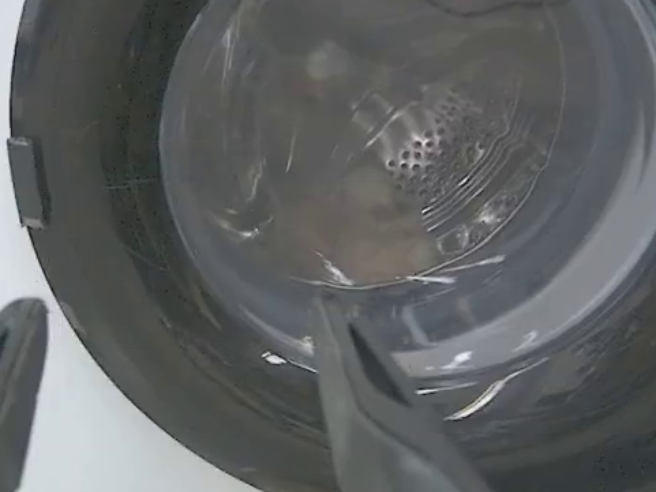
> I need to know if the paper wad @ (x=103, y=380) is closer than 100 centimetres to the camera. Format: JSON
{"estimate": null}
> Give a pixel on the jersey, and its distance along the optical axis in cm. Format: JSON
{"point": null, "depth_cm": null}
> Quick sanity check: the door @ (x=423, y=113) more than 100 centimetres out from the camera? Format: JSON
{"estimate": false}
